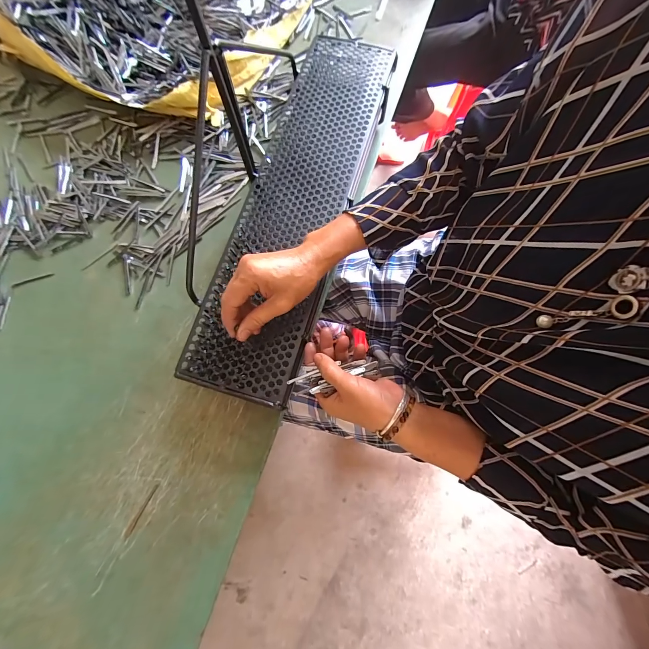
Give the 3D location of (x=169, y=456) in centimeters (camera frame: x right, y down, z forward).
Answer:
(-21.4, 18.3, 40.6)

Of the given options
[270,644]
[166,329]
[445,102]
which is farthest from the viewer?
[445,102]

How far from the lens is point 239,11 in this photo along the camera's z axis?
0.614 meters

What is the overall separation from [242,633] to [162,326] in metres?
0.975

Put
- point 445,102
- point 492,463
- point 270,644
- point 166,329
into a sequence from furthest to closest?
point 445,102 > point 270,644 > point 166,329 > point 492,463

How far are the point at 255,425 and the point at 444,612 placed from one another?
973 mm

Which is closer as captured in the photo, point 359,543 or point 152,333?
point 152,333

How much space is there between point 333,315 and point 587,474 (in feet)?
1.375

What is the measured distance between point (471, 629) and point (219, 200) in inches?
52.06

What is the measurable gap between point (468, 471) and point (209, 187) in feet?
1.847

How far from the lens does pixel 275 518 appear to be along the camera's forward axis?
0.919 meters

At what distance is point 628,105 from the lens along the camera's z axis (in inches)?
6.65

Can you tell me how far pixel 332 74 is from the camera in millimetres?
477

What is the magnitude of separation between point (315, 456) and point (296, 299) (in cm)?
82.0

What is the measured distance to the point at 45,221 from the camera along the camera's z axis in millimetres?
496

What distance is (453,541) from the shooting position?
0.929m

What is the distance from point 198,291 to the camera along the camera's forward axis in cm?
46.7

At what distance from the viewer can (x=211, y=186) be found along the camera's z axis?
0.515m

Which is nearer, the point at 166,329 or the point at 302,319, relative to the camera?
the point at 302,319

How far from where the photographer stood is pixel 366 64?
49.0 centimetres

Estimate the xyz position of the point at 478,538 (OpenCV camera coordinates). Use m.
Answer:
(0.490, 0.681, 0.936)

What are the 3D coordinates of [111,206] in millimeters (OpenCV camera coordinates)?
(-364, -202, 503)
